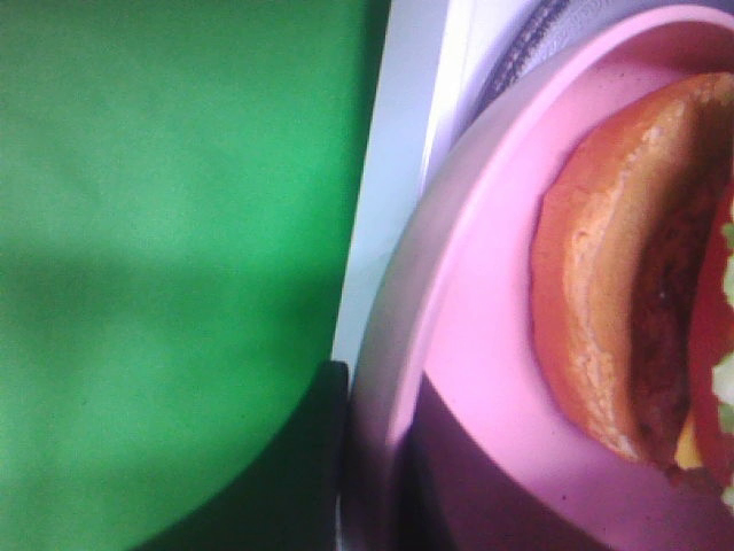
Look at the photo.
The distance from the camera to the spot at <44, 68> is 14.2 cm.
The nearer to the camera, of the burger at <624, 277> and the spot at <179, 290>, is the burger at <624, 277>.
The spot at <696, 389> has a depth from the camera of 11.9 cm.
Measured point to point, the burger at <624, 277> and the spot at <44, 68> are 14.6 cm apart.
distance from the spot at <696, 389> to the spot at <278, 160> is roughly 12.6 cm
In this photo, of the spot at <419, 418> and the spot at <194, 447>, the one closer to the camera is the spot at <419, 418>.
